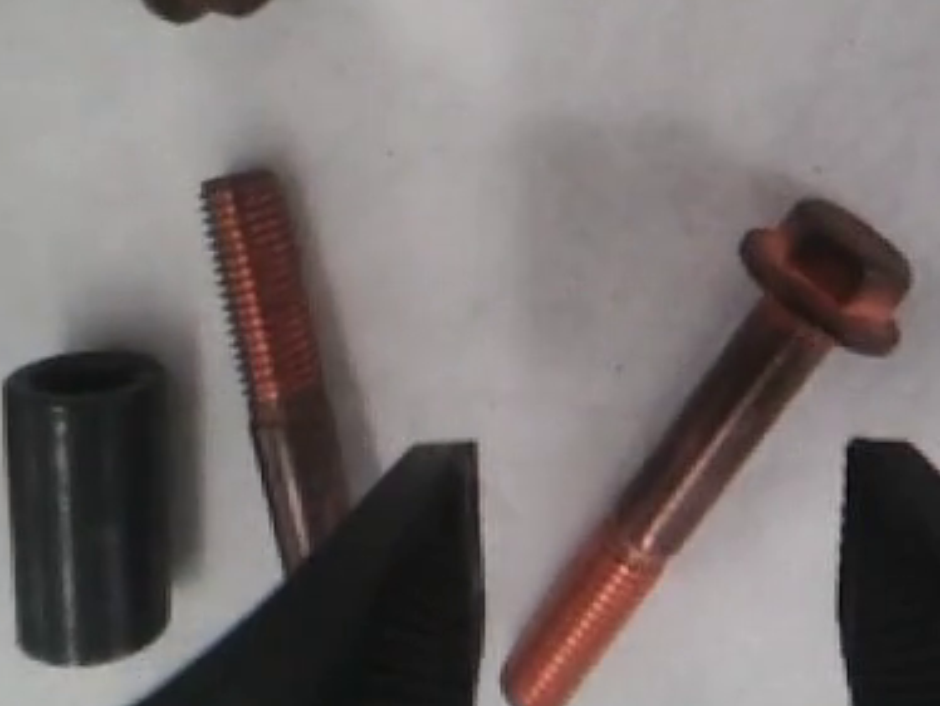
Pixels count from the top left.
the black sleeve max extent	3.7 centimeters
range the black sleeve at (94, 511) to the copper bolt at (720, 420)	7.4 centimeters
